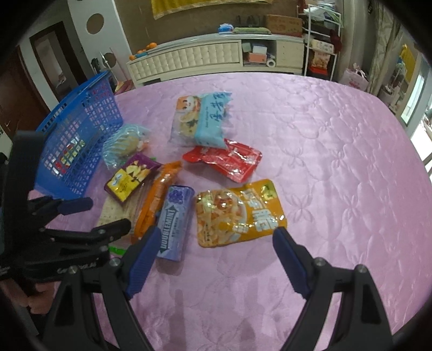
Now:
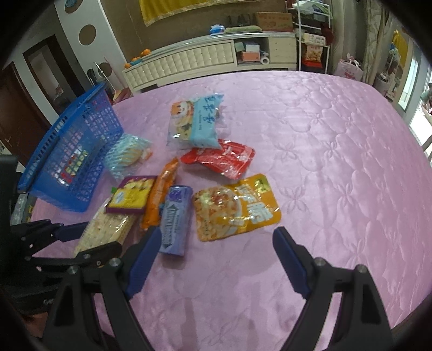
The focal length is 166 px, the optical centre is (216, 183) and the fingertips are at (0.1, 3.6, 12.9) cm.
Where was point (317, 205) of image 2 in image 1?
[323, 216]
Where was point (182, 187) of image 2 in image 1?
[183, 187]
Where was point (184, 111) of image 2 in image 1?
[190, 107]
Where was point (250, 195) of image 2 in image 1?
[256, 200]
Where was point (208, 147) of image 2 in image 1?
[213, 146]
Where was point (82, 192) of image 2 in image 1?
[76, 184]
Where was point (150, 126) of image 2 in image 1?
[152, 120]
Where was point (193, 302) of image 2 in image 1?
[191, 310]
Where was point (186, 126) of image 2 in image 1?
[192, 122]
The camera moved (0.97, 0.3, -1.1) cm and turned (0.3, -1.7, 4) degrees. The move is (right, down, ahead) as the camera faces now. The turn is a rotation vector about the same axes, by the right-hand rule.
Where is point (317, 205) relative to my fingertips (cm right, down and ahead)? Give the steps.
Same point in image 1: (323, 216)
Lens distortion: too large to triangulate
Depth by eye ≈ 14.6 cm
Right of the camera ≈ 10.4 cm
Down from the camera ≈ 2.3 cm
Offset = (right, down, depth) - fingertips = (10.4, 2.3, 14.6) - (0.1, 3.6, 12.9) = (10.3, -1.3, 1.7) cm
Between the fingers? no
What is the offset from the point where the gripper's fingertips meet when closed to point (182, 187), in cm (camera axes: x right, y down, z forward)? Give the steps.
Same point in image 1: (183, 187)
Lens distortion: small
With the camera's turn undone = (183, 187) rotated by (-0.3, 1.7, -4) degrees = (188, 190)
Shift in x = 188 - 182 = 6 px, too small to triangulate
Depth by eye ≈ 17.6 cm
Right of the camera = (x - centre x) * depth / focal length = (182 - 216) * 17.6 / 166 = -3.6 cm
Down from the camera = (y - centre y) * depth / focal length = (187 - 183) * 17.6 / 166 = 0.4 cm
Offset = (right, down, depth) - fingertips = (-3.6, 0.4, 17.6) - (0.1, 3.6, 12.9) = (-3.7, -3.2, 4.7) cm
Between the fingers? no
